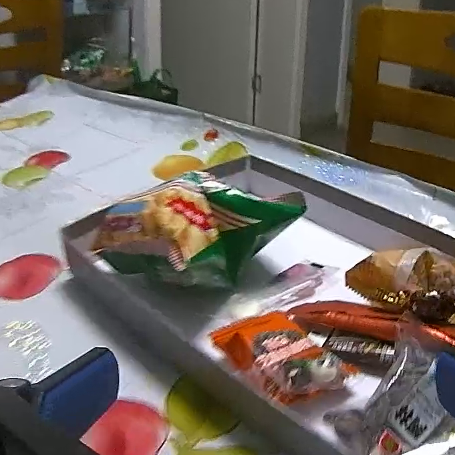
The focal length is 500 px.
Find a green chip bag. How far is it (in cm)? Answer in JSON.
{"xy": [192, 231], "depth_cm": 28.4}
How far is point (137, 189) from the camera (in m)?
0.471
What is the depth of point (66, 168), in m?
0.507
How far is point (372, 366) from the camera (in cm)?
27.6
